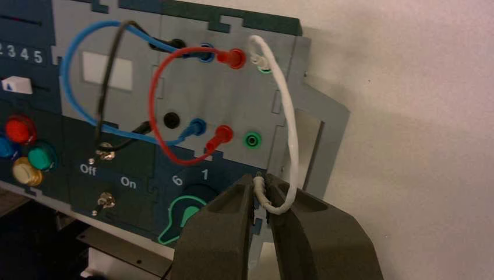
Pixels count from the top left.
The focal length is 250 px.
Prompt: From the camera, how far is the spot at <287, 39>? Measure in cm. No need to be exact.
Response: 15

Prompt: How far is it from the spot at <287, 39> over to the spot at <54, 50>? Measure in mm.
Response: 189

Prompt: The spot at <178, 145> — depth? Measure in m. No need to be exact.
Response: 0.20

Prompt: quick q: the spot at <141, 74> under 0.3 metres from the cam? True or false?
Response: true

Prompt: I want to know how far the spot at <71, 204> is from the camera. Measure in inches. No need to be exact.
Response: 10

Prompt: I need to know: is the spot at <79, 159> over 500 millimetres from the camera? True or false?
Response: false

